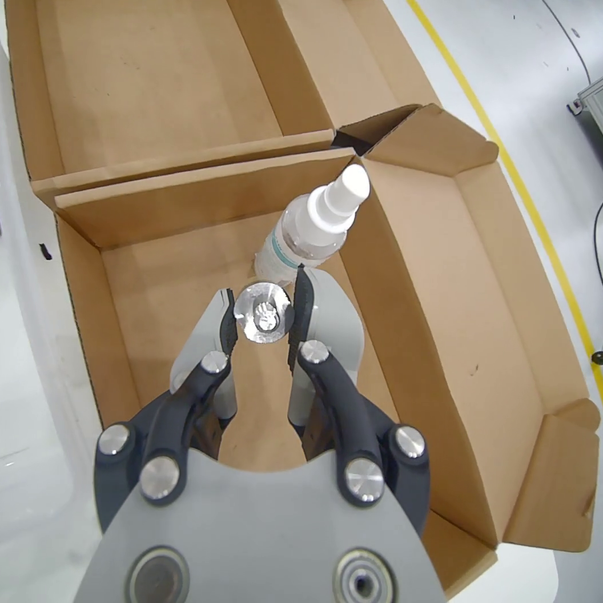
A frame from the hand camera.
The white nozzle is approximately 0.017 m in width.
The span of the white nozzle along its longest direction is 0.032 m.
